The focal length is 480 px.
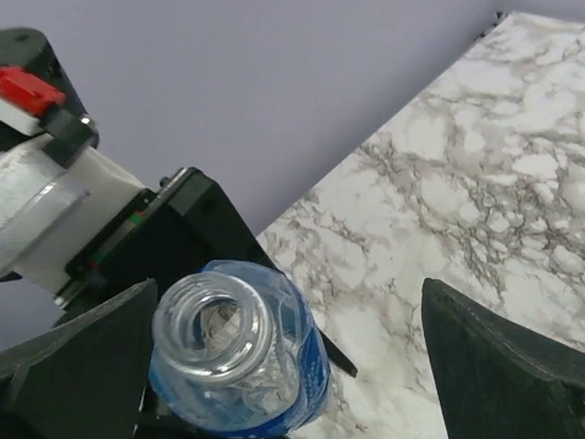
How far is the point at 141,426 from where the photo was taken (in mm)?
463

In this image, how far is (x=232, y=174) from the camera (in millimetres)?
755

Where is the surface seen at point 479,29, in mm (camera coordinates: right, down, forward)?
(339, -344, 859)

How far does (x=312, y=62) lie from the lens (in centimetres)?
73.2

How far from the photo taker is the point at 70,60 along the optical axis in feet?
1.899

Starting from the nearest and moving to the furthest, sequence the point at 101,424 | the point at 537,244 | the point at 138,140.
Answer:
1. the point at 101,424
2. the point at 537,244
3. the point at 138,140

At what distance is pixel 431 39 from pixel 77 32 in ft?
1.835

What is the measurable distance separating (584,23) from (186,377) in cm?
81.3

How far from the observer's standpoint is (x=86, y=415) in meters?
0.101

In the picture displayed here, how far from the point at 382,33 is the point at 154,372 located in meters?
0.729

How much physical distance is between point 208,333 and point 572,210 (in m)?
0.527

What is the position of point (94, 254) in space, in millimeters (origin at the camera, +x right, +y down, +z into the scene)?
(-83, 15, 204)

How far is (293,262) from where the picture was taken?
71.4cm

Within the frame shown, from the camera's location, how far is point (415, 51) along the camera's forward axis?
32.06 inches

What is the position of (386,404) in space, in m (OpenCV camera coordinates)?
(0.103, 0.202, 0.513)

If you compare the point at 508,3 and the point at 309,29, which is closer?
the point at 309,29

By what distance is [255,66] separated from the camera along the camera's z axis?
2.270ft

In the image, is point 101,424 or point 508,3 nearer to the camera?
point 101,424

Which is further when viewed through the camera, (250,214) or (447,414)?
(250,214)

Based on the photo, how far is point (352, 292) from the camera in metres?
0.627

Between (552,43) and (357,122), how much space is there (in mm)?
321

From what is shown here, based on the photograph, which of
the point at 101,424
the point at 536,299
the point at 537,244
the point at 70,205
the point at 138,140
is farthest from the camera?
the point at 138,140

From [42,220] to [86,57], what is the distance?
501 millimetres
